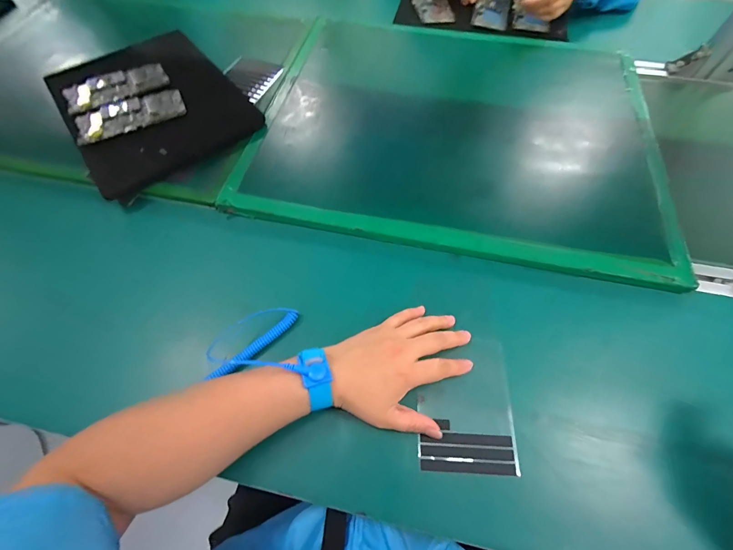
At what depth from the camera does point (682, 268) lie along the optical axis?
0.380m

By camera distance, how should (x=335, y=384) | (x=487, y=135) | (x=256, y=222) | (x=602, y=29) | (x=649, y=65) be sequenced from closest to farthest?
(x=335, y=384) → (x=256, y=222) → (x=649, y=65) → (x=602, y=29) → (x=487, y=135)

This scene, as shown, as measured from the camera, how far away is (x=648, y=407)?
1.125ft

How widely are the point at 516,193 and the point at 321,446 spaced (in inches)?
41.52

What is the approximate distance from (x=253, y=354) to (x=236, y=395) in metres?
0.066

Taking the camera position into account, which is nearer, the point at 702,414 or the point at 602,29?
the point at 702,414

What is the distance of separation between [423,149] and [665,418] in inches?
37.79

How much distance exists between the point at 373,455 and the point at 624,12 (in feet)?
3.007

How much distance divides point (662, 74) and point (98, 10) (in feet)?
3.512

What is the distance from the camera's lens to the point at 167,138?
1.507 ft

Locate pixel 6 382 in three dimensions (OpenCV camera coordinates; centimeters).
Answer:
(-90.4, 27.0, 81.6)

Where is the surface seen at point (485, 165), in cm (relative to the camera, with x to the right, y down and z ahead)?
(39.8, -36.4, 108.7)

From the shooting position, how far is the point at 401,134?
1.051 meters

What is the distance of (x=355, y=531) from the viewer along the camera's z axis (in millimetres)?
326

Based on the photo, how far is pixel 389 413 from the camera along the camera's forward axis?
0.997 ft

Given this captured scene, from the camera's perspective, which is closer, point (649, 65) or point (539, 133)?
point (649, 65)

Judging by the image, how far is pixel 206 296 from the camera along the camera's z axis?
982 millimetres

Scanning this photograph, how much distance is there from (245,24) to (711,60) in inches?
43.75

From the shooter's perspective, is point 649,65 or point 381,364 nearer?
point 381,364

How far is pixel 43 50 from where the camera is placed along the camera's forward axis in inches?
22.10

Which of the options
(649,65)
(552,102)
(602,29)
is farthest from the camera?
(552,102)

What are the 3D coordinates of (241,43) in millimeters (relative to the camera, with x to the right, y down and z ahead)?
(-381, -707, 995)

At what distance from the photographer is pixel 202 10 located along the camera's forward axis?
2.897ft
